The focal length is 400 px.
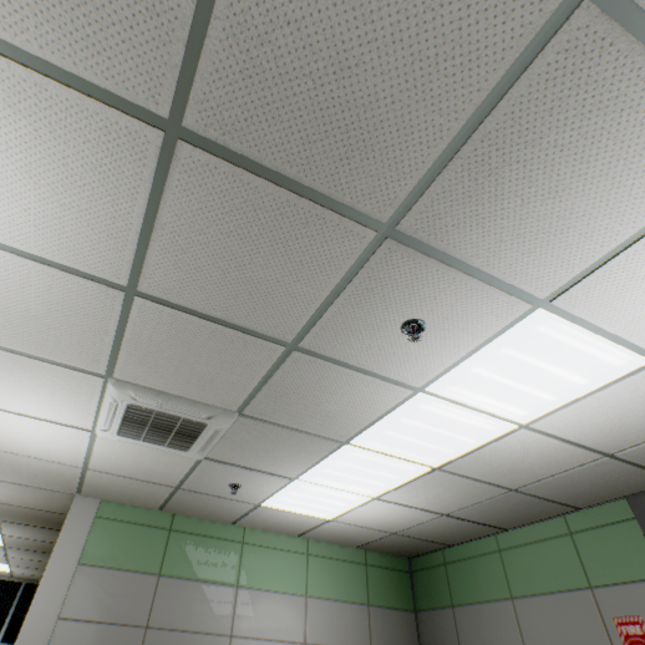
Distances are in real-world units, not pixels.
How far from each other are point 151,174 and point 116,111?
0.26 metres

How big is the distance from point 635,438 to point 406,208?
117 inches

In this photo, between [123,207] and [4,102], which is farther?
[123,207]

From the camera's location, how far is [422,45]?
1.31m

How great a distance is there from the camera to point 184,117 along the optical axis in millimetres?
1466

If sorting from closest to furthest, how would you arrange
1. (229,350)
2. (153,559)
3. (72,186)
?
(72,186) < (229,350) < (153,559)

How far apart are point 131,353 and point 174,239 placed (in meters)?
1.07

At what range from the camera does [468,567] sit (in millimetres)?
5636

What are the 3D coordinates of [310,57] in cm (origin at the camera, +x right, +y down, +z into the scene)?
(-4, -90, 133)

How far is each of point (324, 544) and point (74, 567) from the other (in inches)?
130

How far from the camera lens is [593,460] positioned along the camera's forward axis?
371 cm

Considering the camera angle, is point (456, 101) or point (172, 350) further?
point (172, 350)

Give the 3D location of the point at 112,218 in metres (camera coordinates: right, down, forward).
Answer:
(-0.99, -0.49, 1.80)

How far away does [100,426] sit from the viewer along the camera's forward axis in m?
3.30

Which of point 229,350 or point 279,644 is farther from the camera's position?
point 279,644

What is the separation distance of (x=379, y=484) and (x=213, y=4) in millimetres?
4156

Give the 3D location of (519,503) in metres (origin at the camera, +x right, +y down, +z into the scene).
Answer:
(2.12, 1.96, 4.55)

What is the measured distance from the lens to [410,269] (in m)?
2.04

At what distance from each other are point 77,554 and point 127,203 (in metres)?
4.60

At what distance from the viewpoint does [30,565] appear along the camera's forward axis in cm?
835

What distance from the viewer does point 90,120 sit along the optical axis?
146 centimetres

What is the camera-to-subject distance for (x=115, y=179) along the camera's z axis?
65.0 inches

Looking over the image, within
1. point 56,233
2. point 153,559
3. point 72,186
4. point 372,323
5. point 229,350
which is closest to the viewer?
point 72,186
